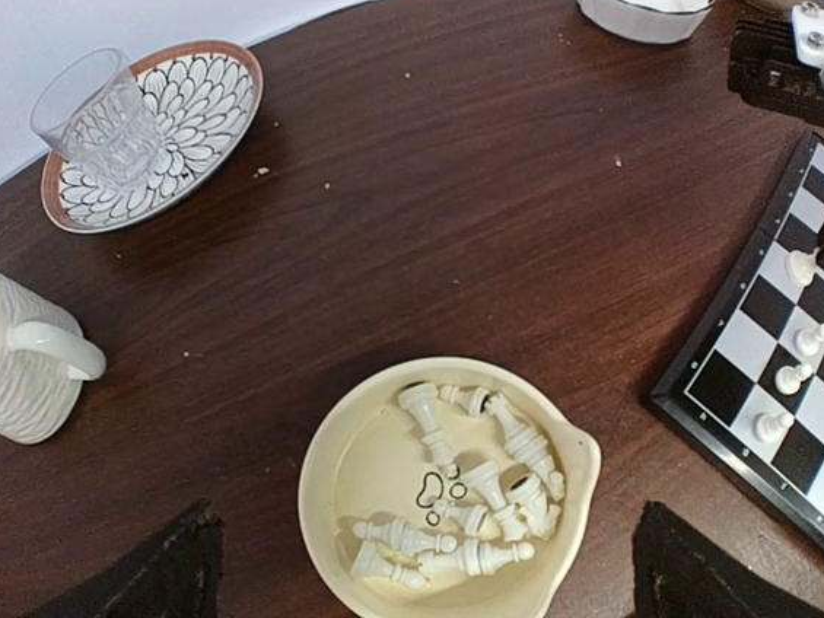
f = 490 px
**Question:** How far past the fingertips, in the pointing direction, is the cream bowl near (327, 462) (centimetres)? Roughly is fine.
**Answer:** It's 10 centimetres.

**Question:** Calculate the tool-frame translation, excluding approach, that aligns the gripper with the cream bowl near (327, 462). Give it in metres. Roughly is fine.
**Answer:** You'd move 0.05 metres left and 0.08 metres down.

